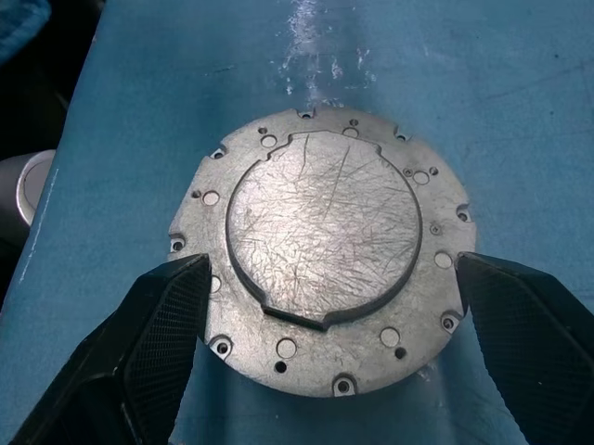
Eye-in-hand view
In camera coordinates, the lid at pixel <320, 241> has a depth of 10.0 cm.
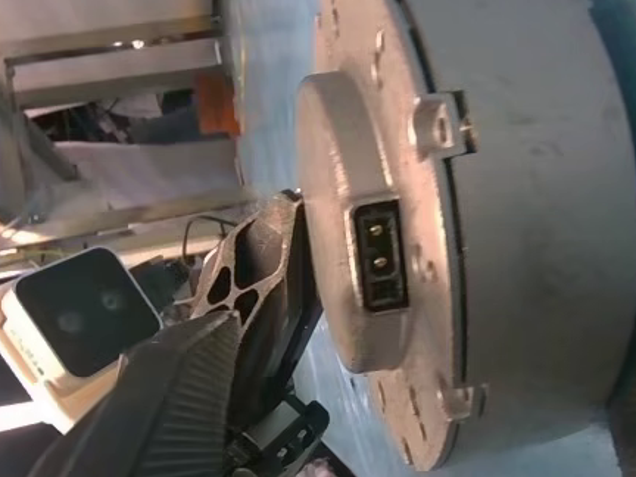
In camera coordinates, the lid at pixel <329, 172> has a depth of 9.0 cm.
